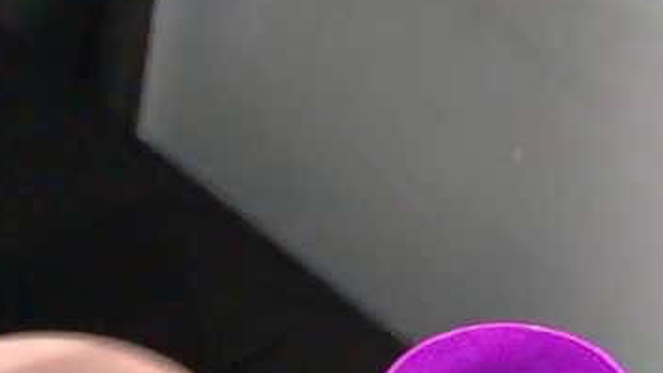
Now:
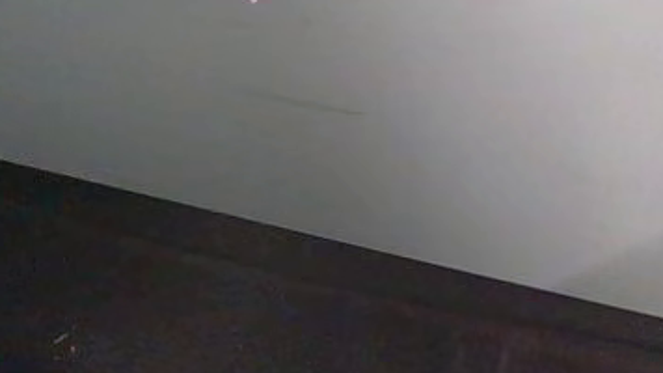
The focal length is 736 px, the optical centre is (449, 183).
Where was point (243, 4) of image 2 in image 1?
[510, 155]
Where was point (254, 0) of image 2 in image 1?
[522, 156]
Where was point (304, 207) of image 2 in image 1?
hidden
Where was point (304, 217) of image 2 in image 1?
hidden
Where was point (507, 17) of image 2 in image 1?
out of view
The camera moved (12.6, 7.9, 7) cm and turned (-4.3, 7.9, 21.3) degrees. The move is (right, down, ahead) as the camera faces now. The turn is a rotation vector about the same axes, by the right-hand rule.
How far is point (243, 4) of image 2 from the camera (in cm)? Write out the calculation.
Match in image 1: (510, 155)
Lens distortion: small
Without the rotation = (510, 155) rotated by (4.3, -7.9, -21.3) degrees = (386, 99)
Shift in x = 386 − 243 = 143 px
Pixels from centre = 386 − 449 = -63 px
Depth = (focal length × move right − pixels from centre × move ahead) / shift = (736 × 12.6 − (-63) × 7) / 143 = (9273.6 − (-441)) / 143 = 9714.6 / 143 = 67.9 cm
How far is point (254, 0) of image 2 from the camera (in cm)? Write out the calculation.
Match in image 1: (522, 156)
Lens distortion: small
Without the rotation = (522, 156) rotated by (4.3, -7.9, -21.3) degrees = (398, 96)
Shift in x = 398 − 254 = 144 px
Pixels from centre = 398 − 449 = -51 px
Depth = (focal length × move right − pixels from centre × move ahead) / shift = (736 × 12.6 − (-51) × 7) / 144 = (9273.6 − (-357)) / 144 = 9630.6 / 144 = 66.9 cm
